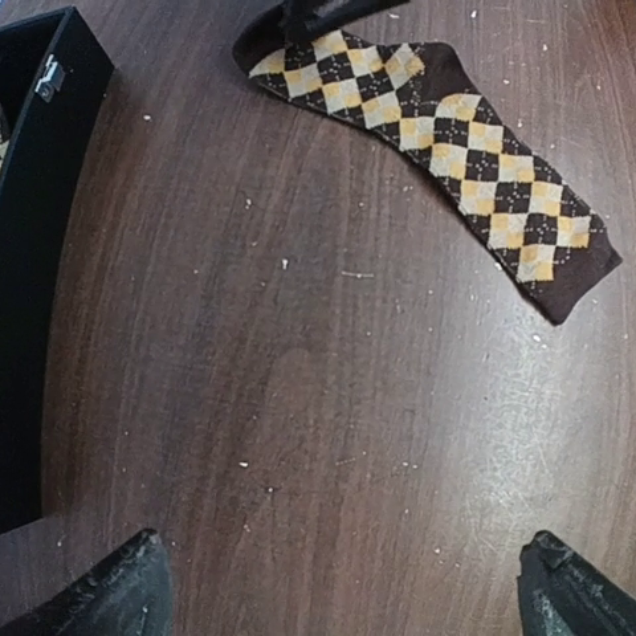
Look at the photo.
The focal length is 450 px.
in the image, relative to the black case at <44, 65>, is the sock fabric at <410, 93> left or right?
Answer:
right
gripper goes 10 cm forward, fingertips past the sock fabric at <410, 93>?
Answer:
no
